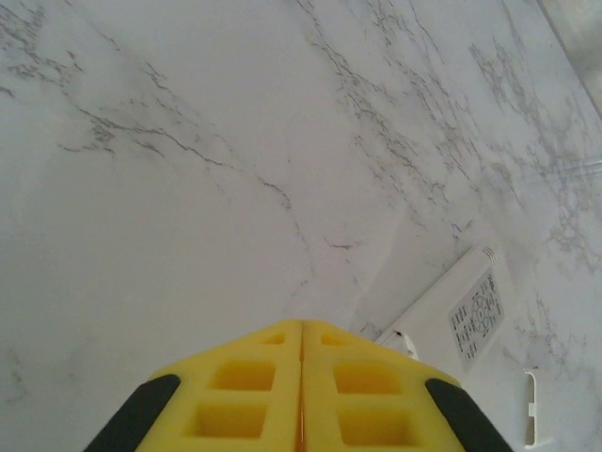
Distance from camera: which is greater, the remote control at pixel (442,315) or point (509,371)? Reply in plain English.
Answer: Point (509,371) sits farther back.
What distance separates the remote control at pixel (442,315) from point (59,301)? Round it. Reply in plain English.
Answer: Looks like 0.16 metres.
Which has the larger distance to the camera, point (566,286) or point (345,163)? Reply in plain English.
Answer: Point (566,286) sits farther back.
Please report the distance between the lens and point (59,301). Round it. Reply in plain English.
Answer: It's 0.10 metres away.
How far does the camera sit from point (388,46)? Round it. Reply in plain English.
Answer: Maybe 0.21 metres.
